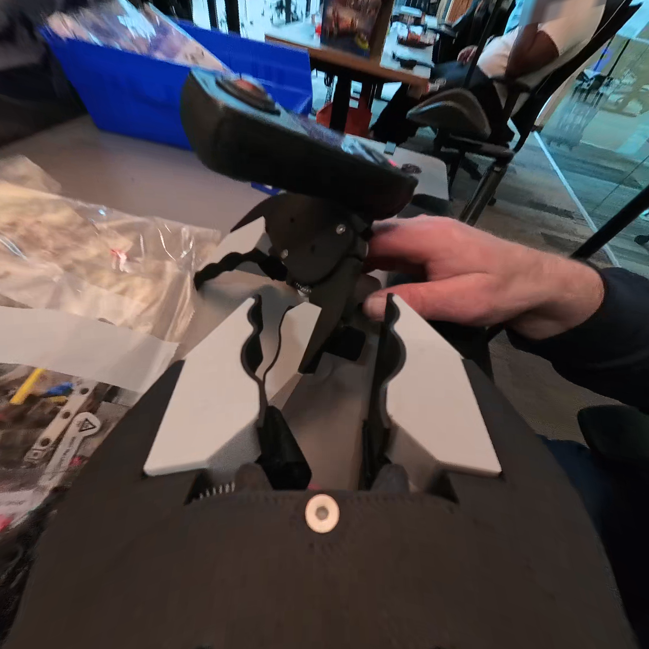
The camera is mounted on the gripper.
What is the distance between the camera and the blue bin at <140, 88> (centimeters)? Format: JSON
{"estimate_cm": 34}

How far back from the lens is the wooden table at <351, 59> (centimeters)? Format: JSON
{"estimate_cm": 116}

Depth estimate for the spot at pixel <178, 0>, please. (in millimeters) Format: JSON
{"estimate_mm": 2071}

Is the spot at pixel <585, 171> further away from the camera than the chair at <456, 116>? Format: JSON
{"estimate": true}

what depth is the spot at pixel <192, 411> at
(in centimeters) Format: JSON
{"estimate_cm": 7}

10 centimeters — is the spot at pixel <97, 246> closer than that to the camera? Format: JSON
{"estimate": false}

